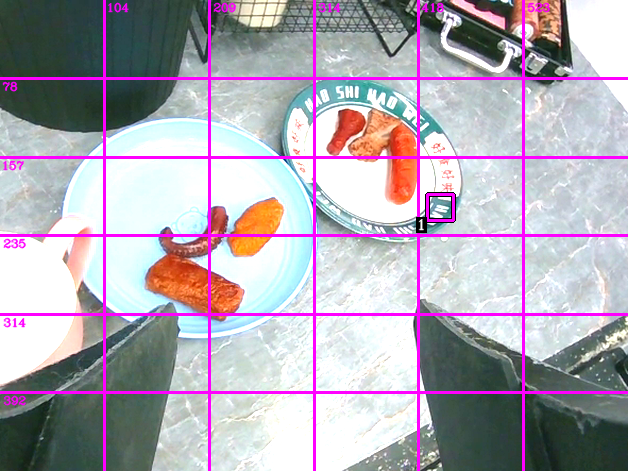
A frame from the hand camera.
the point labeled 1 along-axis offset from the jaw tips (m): 0.26
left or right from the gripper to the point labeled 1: right
